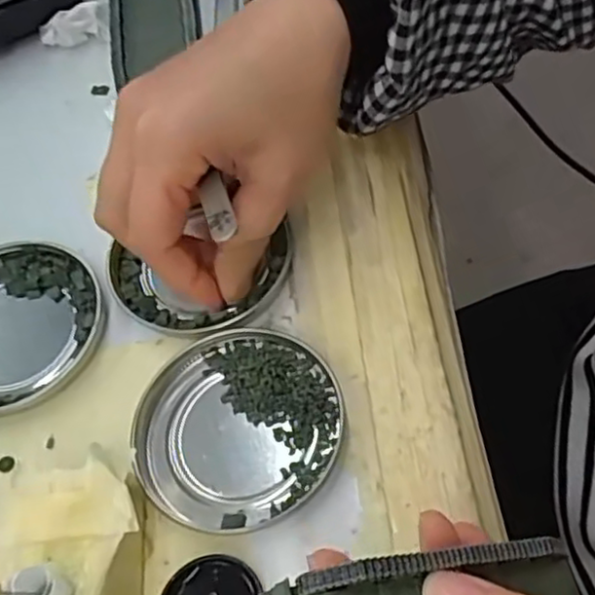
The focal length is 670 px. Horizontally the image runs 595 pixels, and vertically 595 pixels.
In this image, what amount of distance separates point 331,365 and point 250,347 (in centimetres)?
3.5

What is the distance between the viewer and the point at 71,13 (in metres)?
0.388

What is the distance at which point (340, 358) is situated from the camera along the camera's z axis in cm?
27.8

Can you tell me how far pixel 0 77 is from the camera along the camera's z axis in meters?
0.396

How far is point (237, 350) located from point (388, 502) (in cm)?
9.0

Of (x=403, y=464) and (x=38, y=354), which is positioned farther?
(x=38, y=354)

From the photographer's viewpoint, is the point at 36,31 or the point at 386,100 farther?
the point at 36,31

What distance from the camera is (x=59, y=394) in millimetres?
293

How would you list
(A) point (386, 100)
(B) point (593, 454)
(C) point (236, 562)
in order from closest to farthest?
(C) point (236, 562)
(A) point (386, 100)
(B) point (593, 454)

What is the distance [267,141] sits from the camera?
0.256 m

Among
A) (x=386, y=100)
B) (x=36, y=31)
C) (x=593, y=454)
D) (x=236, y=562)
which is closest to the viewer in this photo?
(x=236, y=562)

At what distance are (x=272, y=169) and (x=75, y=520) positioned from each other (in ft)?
0.460

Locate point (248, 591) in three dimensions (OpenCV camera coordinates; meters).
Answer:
(-0.015, 0.103, 0.238)

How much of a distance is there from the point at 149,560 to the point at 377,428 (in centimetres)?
9.5

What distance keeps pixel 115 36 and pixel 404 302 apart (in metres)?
0.206

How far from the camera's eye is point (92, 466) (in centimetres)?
23.9

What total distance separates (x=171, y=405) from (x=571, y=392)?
0.252 metres

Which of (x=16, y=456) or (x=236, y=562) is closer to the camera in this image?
(x=236, y=562)

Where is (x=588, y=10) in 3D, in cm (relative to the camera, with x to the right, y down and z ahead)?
(14.7, -14.3, 31.9)

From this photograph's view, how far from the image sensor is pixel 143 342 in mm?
300

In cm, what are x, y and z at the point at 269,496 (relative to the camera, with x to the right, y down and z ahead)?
(-0.9, 7.5, 25.5)

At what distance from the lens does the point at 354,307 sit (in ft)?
0.941

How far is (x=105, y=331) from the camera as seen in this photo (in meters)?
0.302
